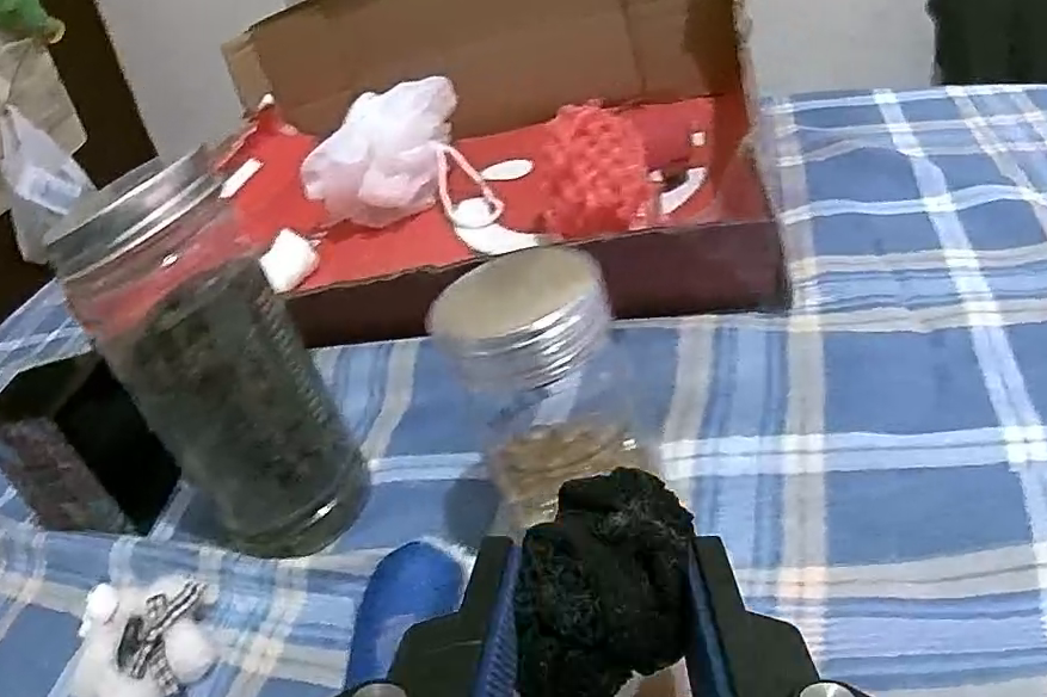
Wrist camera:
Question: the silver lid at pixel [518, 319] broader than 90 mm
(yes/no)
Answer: no

